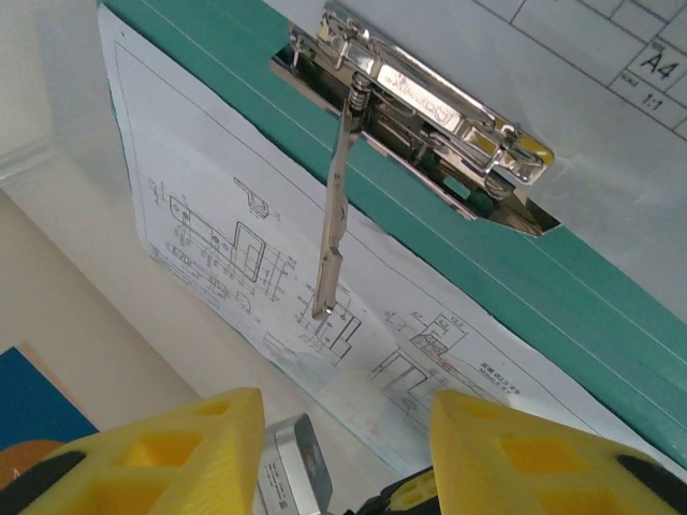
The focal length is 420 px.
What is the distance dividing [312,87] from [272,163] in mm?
48

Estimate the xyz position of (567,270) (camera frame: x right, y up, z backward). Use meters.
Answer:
(0.065, -0.004, -0.121)

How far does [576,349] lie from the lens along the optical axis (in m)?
0.136

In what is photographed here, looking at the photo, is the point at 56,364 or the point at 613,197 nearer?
the point at 613,197

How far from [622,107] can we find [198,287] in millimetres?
304

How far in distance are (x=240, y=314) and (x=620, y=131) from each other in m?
0.268

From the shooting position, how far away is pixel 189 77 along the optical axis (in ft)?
0.565

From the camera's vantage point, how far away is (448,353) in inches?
7.14

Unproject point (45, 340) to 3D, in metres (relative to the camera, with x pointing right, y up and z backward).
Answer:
(-0.450, -0.127, -0.636)

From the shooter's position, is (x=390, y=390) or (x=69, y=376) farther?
(x=69, y=376)

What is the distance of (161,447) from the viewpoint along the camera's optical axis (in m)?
0.072

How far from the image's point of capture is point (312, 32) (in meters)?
0.122

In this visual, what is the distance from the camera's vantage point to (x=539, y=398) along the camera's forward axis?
0.163 metres

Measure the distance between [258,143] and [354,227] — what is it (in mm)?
52

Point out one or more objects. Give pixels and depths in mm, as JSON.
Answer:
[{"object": "metal clip", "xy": [429, 101], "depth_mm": 112}]

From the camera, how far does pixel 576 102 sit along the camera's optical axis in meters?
0.092

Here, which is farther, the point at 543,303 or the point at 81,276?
the point at 81,276

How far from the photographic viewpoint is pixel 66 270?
2.204 feet
